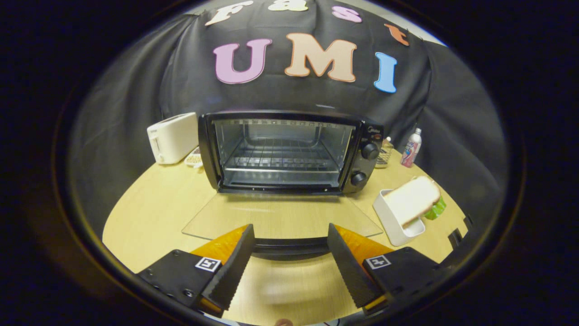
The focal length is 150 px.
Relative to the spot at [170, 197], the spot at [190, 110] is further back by 35.1 cm.
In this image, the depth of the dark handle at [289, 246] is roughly 17.3 cm.
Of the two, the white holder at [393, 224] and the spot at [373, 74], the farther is the spot at [373, 74].
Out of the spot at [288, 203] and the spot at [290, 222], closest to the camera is the spot at [290, 222].
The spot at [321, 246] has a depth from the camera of 17.9 cm.
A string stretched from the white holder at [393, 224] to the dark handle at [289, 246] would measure 20.0 cm.
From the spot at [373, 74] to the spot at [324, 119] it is 68.3 cm.
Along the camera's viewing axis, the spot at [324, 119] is 23.1 cm out.
